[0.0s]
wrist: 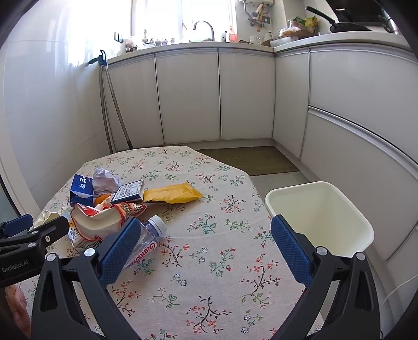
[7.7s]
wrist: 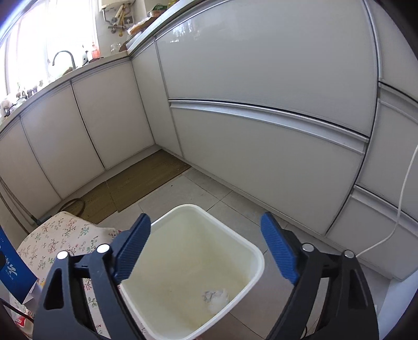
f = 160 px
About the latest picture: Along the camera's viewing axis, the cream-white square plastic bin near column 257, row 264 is 20.8 cm out.
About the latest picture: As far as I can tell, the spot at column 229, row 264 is 34.3 cm from the camera.
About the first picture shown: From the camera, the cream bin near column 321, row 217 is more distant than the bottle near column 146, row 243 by 14.9 cm.
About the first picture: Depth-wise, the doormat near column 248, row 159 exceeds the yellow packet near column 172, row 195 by 68.7 cm.
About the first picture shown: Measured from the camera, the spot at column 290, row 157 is 94.1 cm away.
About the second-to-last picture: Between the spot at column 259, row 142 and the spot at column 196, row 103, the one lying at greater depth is the spot at column 259, row 142.
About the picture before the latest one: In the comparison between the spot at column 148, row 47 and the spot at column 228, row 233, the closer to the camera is the spot at column 228, row 233.
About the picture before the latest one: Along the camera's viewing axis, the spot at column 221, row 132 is 105.4 cm out.
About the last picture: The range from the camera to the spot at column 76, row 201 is 79.6 cm.
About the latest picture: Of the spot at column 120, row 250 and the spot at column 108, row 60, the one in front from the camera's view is the spot at column 120, row 250.
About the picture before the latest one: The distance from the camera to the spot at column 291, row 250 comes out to 7.3 cm.
